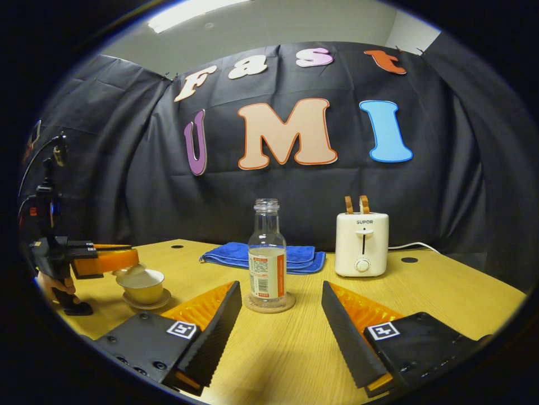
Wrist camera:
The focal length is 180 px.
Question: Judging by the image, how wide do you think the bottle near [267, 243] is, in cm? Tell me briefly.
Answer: For the bottle near [267, 243], the width is 5.5 cm.

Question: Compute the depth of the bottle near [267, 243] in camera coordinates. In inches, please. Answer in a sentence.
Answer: The distance between the lens and the bottle near [267, 243] is 10.0 in.

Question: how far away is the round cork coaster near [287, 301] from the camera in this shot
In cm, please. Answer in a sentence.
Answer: The round cork coaster near [287, 301] lies at roughly 27.2 cm from the camera.

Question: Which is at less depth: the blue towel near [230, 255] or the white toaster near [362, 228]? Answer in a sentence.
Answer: Of the blue towel near [230, 255] and the white toaster near [362, 228], the camera is closer to the white toaster.

